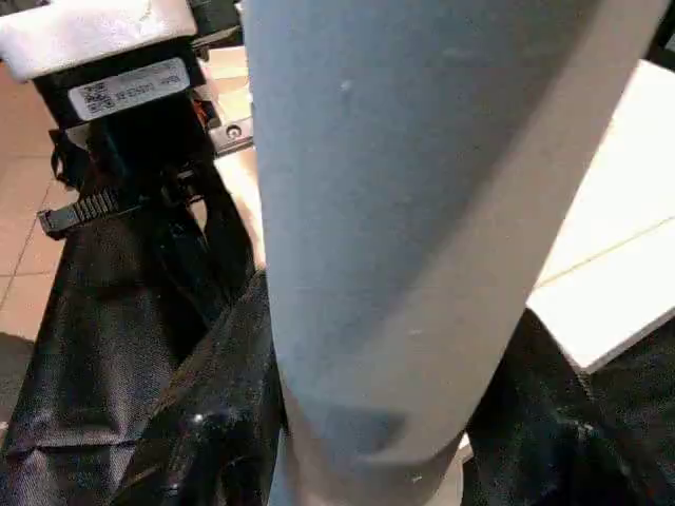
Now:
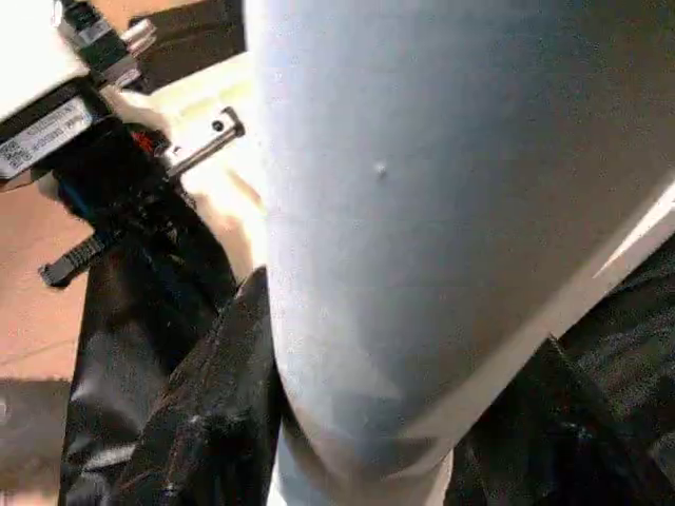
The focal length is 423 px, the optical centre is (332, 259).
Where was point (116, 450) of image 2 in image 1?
[78, 430]
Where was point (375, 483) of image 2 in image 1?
out of view
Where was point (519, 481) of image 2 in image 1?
on the gripper
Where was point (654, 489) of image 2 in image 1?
on the gripper
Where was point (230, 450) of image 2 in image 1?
on the gripper
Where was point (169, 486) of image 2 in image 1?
on the gripper
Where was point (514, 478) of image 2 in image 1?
on the gripper
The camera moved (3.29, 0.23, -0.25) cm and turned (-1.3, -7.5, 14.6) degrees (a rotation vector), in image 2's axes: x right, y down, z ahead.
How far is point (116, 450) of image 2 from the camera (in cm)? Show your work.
Same point in image 1: (78, 430)
Lens distortion: small
Without the rotation = (78, 430) rotated by (1.3, 7.5, -14.6) degrees = (195, 457)
Shift in x = 195 - 116 = 79 px
Pixels from centre = 195 - 332 = -137 px
Depth = (focal length * move right - pixels from centre * move ahead) / shift = (423 * 3.29 - (-137) * (-0.25)) / 79 = (1391.67 - 34.25) / 79 = 1357.42 / 79 = 17.2 cm
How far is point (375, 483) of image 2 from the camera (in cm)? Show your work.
Same point in image 1: out of view, so can't triangulate
Depth: about 8.3 cm
